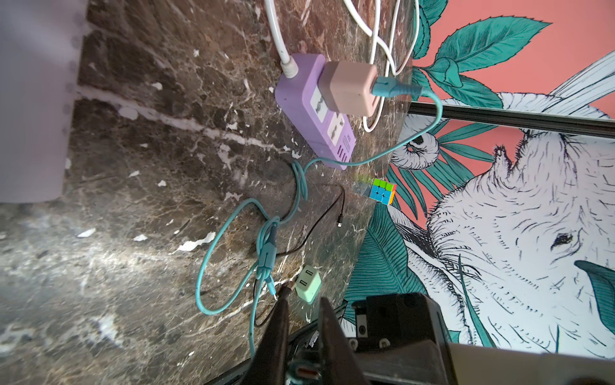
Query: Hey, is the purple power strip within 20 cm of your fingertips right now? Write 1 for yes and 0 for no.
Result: 1
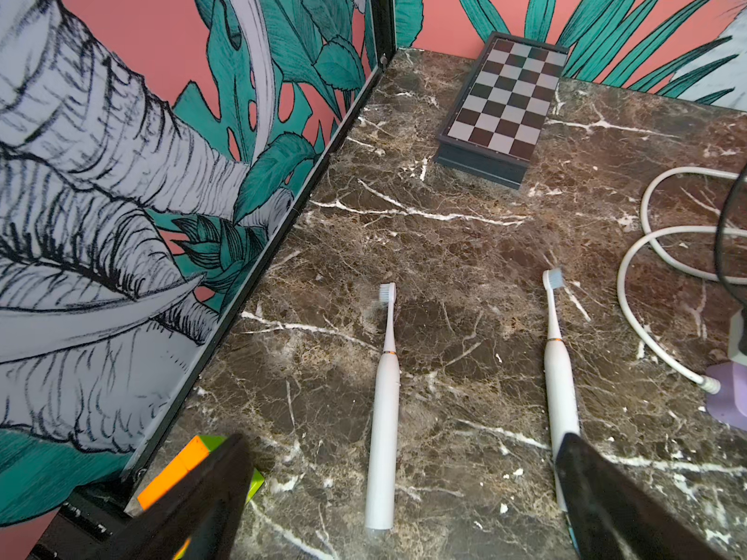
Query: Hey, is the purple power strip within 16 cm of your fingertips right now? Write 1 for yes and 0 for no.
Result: 0
